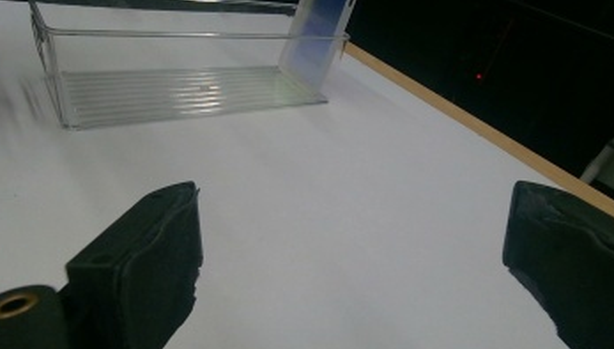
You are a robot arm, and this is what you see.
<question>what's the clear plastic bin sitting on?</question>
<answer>The clear bin is on the white tabletop.</answer>
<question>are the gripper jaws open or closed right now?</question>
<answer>open</answer>
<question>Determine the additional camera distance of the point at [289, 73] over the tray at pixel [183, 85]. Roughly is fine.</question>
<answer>About 8 cm.</answer>
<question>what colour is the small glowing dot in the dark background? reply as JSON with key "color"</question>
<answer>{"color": "red"}</answer>
